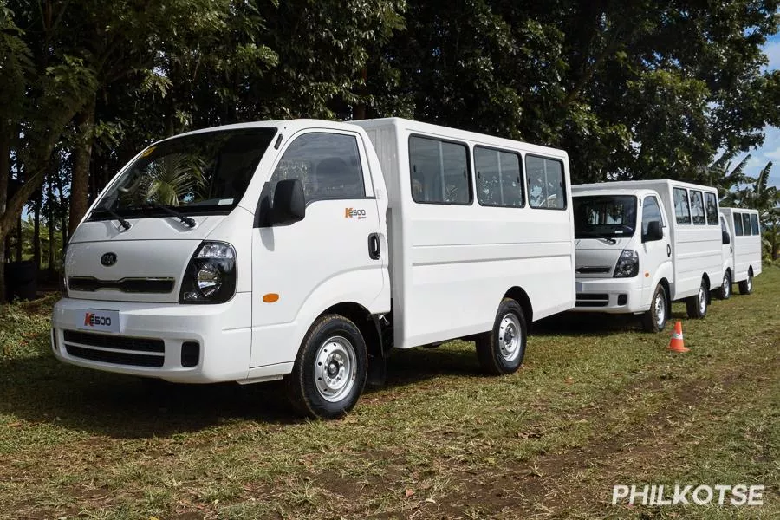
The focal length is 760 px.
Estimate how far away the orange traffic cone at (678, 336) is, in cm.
963.7
